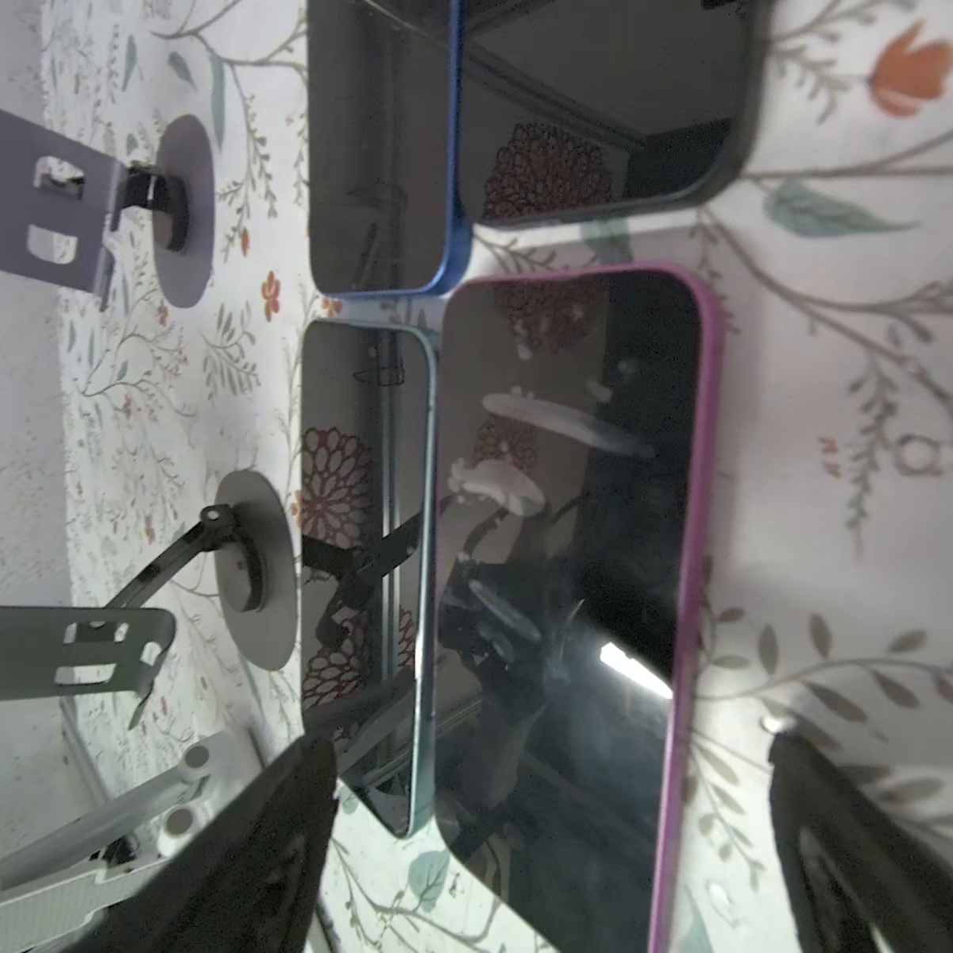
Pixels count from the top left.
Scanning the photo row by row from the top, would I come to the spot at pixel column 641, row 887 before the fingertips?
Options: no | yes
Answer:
no
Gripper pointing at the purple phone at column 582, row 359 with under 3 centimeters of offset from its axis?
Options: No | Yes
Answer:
No
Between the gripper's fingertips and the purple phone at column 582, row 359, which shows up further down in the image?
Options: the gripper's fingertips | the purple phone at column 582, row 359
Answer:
the gripper's fingertips
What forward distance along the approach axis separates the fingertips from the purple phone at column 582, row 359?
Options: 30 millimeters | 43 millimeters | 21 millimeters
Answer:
43 millimeters
